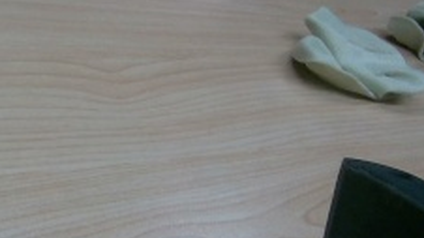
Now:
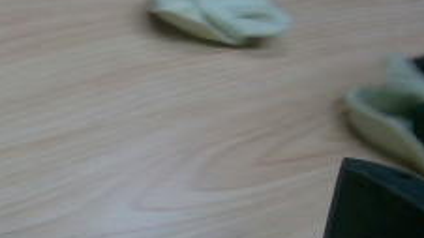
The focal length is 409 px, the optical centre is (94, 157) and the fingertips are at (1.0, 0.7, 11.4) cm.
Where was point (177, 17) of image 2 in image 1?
[326, 68]
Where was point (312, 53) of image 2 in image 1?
out of view
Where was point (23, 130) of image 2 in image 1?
[203, 145]
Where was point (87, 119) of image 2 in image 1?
[253, 144]
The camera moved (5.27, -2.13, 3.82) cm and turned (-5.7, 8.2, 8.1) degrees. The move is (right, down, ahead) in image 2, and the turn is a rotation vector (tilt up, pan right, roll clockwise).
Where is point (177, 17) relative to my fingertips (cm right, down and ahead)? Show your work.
Match in image 1: (326, 68)
Lens distortion: small
With the camera's turn undone = (326, 68) rotated by (5.7, -8.2, -8.1) degrees = (243, 5)
Disparity in x = 243 - 177 = 66 px
Pixels from centre = 243 - 94 = 149 px
Depth = (focal length × move right - pixels from centre × move ahead) / disparity = (409 × 5.27 - 149 × 3.82) / 66 = (2155.43 - 569.18) / 66 = 1586.25 / 66 = 24.0 cm
Right of the camera = (x - centre x) × depth / focal length = (177 - 94) × 24.0 / 409 = 4.9 cm
Down from the camera = (y - centre y) × depth / focal length = (17 - 157) × 24.0 / 409 = -8.2 cm
Offset = (right, down, depth) - fingertips = (4.9, -8.2, 24.0) - (1.0, 0.7, 11.4) = (3.9, -8.9, 12.6) cm
Would closing now pinch that exact spot? no
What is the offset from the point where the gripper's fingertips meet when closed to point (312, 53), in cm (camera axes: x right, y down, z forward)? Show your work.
Match in image 1: out of view, so can't triangulate
Depth ≈ 26.7 cm
Right of the camera ≈ 14.4 cm
Down from the camera ≈ -6.9 cm
Offset = (right, down, depth) - fingertips = (14.4, -6.9, 26.7) - (1.0, 0.7, 11.4) = (13.4, -7.6, 15.3) cm
Would closing now pinch that exact spot? no
